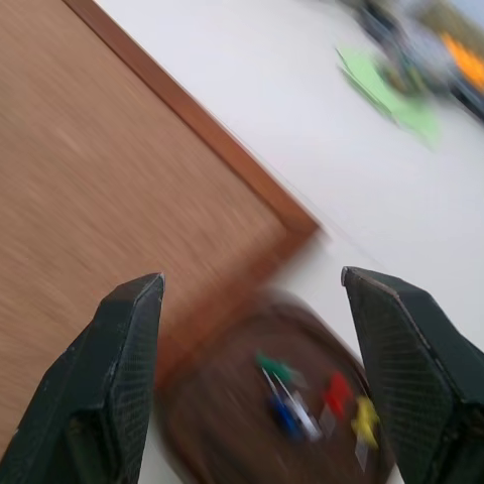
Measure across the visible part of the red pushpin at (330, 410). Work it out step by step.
True size ≈ 2.3 cm
Edge pixels: (322, 428), (345, 379)
Size in the image = √((345 - 322)² + (428 - 379)²) = 54 px
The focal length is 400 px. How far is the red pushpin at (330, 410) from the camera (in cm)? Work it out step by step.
Depth = focal length · true size / size in the image = 400 · 2.3 / 54 = 17.0 cm
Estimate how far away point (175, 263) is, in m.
0.167
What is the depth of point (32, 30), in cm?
22.1
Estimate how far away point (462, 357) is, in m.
0.063
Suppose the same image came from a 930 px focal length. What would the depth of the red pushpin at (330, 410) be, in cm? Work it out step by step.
Depth = focal length · true size / size in the image = 930 · 2.3 / 54 = 39.6 cm
